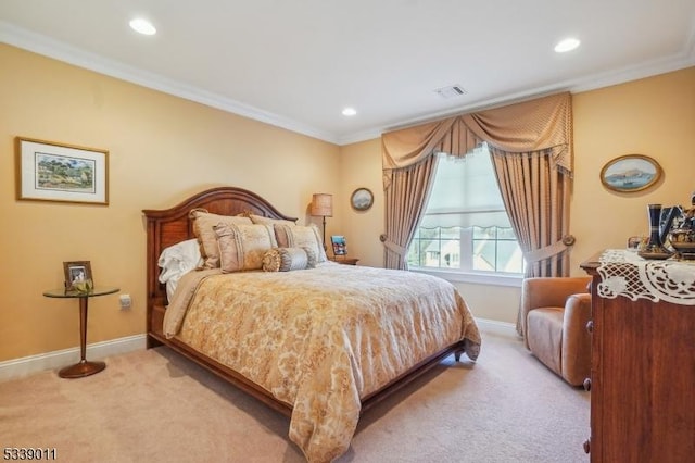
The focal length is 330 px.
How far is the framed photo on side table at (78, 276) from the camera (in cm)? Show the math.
Edges: (64, 276), (92, 276)
True size: about 22.4 cm
Size in the image = 92 - 64 = 28 px
Distance from the camera = focal length * true size / size in the image = 330 * 22.4 / 28 = 264.0 cm
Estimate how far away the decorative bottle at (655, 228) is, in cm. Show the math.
Edges: (659, 204), (655, 258)
True size: about 20.2 cm
Size in the image = sqrt((659 - 655)^2 + (258 - 204)^2) = 54 px
Distance from the camera = focal length * true size / size in the image = 330 * 20.2 / 54 = 123.4 cm
